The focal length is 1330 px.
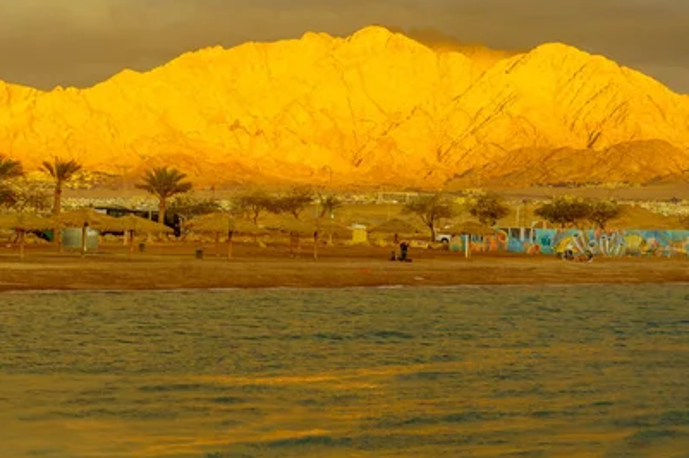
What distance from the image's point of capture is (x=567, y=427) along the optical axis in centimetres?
2018

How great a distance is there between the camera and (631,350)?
35117mm

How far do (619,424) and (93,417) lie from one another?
8136 mm

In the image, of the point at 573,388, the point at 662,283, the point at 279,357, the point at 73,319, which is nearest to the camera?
the point at 573,388

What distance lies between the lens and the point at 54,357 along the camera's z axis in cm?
2950

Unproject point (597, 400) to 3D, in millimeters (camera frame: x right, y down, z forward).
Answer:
(4522, 3077, 23852)

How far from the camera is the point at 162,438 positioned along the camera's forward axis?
724 inches

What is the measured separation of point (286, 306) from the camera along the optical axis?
167 ft

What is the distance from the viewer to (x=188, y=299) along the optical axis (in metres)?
53.3

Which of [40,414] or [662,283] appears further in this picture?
[662,283]

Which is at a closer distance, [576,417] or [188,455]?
[188,455]

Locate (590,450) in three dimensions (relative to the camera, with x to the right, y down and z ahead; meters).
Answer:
(3.35, 3.02, 18.18)

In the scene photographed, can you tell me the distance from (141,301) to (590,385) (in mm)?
28159

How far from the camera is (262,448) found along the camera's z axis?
58.3 feet

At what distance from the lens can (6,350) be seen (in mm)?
30702

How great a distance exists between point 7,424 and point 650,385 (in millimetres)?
13267

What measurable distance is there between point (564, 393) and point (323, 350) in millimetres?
9364

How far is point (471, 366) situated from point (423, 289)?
3462cm

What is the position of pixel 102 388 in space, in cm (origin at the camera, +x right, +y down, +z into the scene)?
(-440, 290, 2418)

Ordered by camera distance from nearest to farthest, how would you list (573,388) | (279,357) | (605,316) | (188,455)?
1. (188,455)
2. (573,388)
3. (279,357)
4. (605,316)

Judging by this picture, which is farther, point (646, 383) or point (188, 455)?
point (646, 383)

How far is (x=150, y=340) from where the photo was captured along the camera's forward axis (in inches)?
1361

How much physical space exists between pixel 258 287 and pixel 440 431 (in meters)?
43.2
